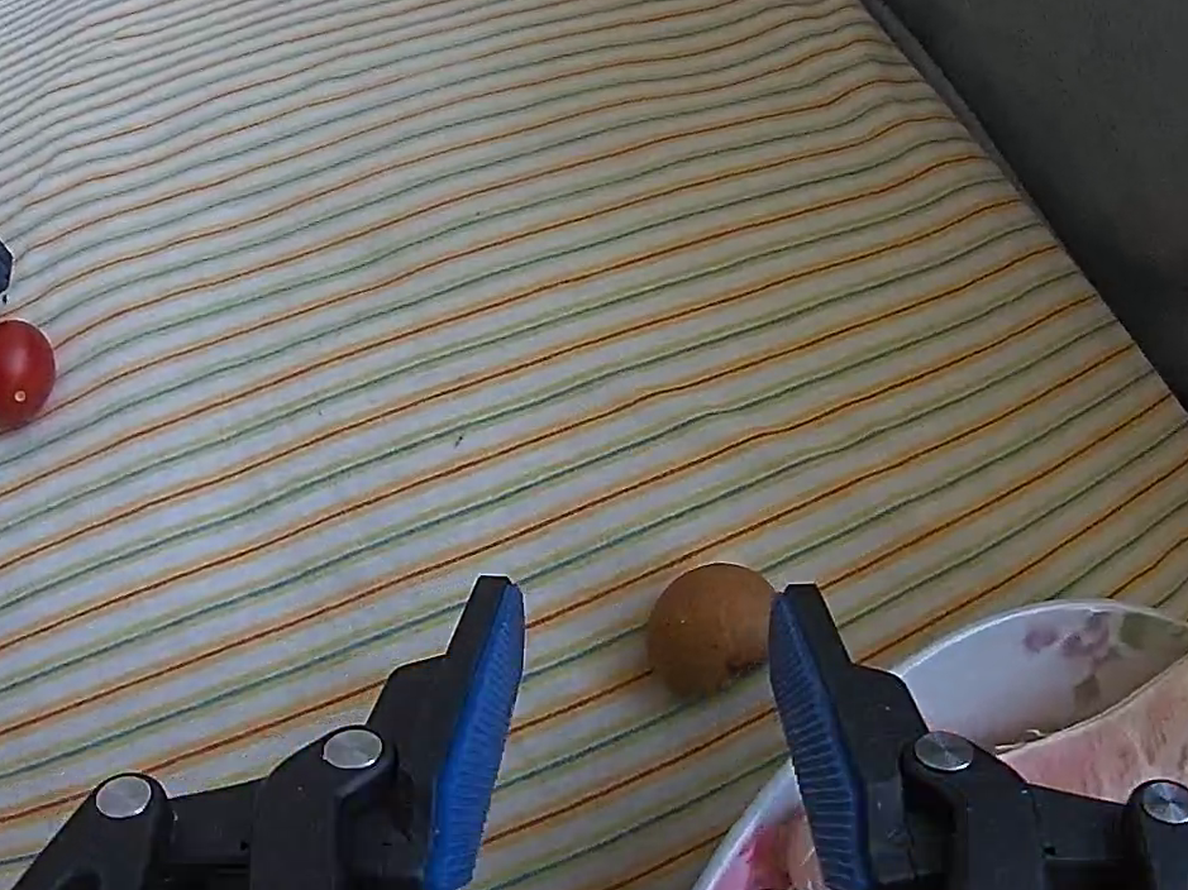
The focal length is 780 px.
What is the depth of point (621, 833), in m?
0.136
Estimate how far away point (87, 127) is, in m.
0.191
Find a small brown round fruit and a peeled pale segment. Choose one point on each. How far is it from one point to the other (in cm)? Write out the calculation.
Small brown round fruit: pixel (706, 631), depth ≈ 13.8 cm
Peeled pale segment: pixel (1177, 722), depth ≈ 12.2 cm
Gap in the image plane ≈ 10.1 cm
Depth gap = 13.8 − 12.2 = 1.6 cm
Straight-line distance = √(gap in the image plane² + depth gap²) = √(10.1² + 1.6²) = 10.2 cm
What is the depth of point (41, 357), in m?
0.148
